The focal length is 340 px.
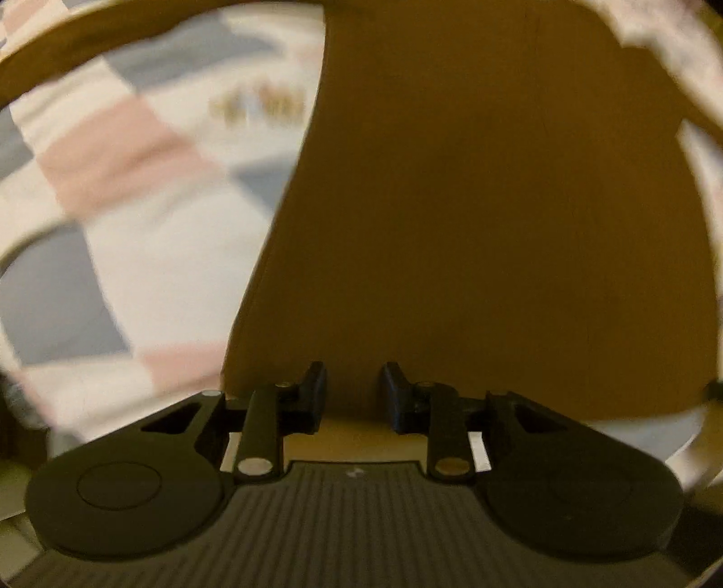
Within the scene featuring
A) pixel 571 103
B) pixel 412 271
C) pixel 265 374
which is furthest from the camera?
pixel 571 103

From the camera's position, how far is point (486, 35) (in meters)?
0.238

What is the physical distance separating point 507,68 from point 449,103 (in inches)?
3.54

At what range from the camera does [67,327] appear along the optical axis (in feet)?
0.548

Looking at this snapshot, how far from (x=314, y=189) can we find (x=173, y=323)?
11.6 cm

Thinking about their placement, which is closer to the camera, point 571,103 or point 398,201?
point 398,201

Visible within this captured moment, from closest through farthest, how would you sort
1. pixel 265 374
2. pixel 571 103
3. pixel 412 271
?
pixel 265 374, pixel 412 271, pixel 571 103

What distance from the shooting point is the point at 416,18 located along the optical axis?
0.240m

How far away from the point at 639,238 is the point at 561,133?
0.108 meters

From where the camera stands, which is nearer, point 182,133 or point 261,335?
point 261,335

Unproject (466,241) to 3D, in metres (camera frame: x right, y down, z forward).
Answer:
(0.064, -0.030, 0.191)

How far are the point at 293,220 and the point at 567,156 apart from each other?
0.211m

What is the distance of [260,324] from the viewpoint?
16.7cm

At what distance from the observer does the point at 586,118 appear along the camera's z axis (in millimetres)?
221

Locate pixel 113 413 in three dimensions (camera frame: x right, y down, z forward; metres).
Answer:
(-0.153, 0.076, 0.161)

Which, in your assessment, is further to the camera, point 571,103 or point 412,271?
point 571,103

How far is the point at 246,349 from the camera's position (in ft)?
0.527

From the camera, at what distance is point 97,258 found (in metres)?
0.187

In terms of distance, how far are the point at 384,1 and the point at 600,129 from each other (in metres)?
0.244

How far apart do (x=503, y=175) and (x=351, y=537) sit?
8.55 inches

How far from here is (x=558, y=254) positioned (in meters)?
0.198

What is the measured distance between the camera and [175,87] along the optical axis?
0.701 feet

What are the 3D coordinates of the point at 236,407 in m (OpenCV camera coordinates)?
(-0.036, 0.035, 0.092)
